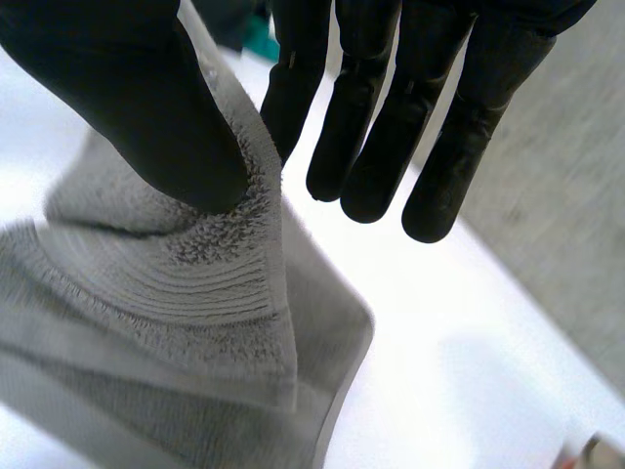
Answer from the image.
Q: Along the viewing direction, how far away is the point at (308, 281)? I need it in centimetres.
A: The point at (308, 281) sits about 34.7 centimetres away.
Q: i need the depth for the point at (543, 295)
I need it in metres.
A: Somewhere near 0.621 metres.
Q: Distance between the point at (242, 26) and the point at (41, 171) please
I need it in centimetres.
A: Somewhere around 41.5 centimetres.
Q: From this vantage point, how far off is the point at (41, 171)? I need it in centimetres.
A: That's 27.1 centimetres.
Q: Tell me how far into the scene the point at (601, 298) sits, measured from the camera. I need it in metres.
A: 0.570 metres.
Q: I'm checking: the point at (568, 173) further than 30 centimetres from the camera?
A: yes
